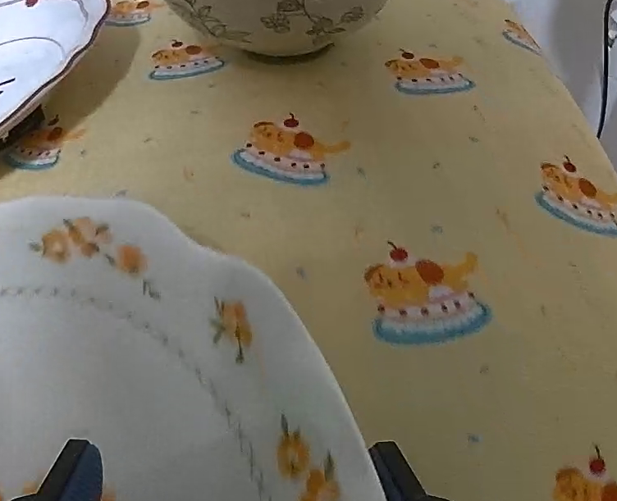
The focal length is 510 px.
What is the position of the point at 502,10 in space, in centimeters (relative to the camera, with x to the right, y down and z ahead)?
(11.7, -14.2, 25.8)

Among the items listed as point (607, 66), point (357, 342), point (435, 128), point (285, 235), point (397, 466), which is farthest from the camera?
point (607, 66)

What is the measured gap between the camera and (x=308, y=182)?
182 millimetres

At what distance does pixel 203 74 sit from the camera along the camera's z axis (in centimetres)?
22.4

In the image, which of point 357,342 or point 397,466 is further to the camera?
point 357,342

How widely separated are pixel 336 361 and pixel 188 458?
52 millimetres

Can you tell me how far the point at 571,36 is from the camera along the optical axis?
0.575 metres

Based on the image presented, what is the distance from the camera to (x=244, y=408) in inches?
4.31

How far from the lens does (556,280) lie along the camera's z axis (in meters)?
0.157

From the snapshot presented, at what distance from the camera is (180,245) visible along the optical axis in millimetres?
123

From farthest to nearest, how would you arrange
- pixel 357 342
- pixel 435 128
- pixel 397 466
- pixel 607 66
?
pixel 607 66
pixel 435 128
pixel 357 342
pixel 397 466

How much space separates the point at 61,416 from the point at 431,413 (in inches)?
4.08

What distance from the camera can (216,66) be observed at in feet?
0.745

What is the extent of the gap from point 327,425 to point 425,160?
0.396ft

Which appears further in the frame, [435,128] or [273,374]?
[435,128]

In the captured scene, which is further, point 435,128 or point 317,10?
point 435,128

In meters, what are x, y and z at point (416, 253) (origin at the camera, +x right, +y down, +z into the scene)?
(0.035, 0.001, 0.163)

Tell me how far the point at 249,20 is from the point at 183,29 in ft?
0.299

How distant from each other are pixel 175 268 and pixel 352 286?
58 mm

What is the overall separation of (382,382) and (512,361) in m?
0.041

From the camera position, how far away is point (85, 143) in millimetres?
202

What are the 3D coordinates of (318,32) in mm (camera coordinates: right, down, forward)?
(6, -87, 188)

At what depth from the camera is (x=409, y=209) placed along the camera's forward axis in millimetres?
174
